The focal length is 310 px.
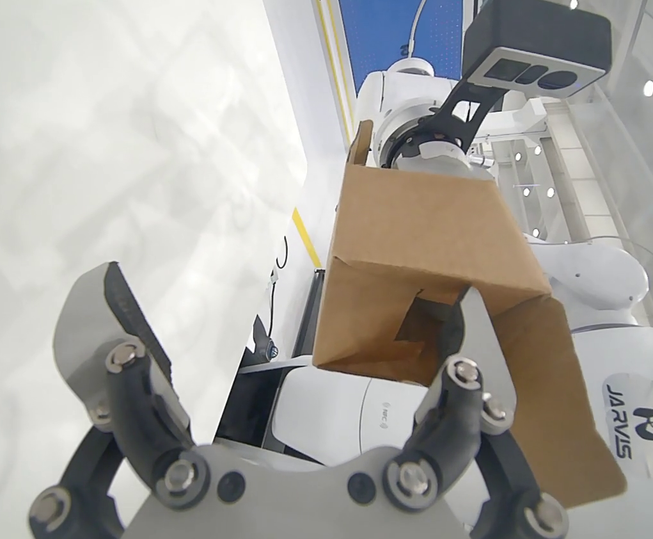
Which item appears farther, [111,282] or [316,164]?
[316,164]

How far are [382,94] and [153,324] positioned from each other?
1.037ft

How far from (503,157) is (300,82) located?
465.2cm

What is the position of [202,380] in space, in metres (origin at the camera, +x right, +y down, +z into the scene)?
(-0.152, 0.137, 0.362)

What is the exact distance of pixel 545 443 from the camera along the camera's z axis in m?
0.107

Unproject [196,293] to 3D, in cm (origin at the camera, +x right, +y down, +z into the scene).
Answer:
(-15.2, 2.8, 34.6)

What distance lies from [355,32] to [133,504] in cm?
324.0

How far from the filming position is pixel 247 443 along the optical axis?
72.7 cm

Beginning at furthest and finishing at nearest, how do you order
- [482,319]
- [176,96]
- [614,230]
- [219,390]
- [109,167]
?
[614,230]
[219,390]
[176,96]
[109,167]
[482,319]

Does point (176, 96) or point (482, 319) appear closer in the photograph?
point (482, 319)

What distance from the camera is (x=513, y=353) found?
123 millimetres

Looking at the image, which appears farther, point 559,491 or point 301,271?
point 301,271

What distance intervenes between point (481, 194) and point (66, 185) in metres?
0.270

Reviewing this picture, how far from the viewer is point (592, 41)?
0.483 feet

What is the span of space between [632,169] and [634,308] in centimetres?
518.2

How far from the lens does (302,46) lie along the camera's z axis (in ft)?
7.253

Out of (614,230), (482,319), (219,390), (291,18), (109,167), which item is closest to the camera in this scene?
(482,319)

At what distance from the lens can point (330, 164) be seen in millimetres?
2850

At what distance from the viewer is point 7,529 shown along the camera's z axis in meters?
0.159

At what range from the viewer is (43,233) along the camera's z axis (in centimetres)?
18.8

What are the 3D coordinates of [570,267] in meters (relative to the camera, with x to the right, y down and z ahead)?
(0.369, -0.003, 0.479)

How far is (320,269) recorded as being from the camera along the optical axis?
8.134 ft

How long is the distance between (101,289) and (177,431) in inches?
1.83
